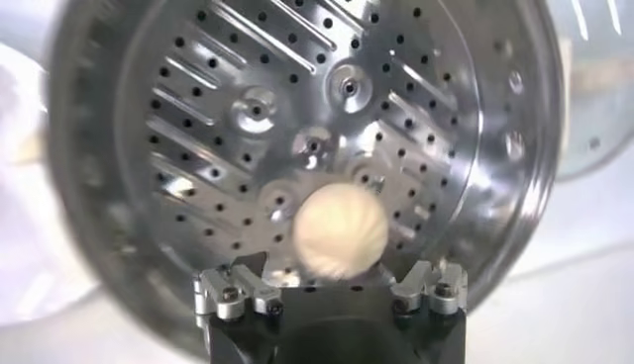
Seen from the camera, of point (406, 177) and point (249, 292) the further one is point (406, 177).
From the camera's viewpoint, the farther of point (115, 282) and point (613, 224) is point (613, 224).
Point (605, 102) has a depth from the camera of 43.6 centimetres.
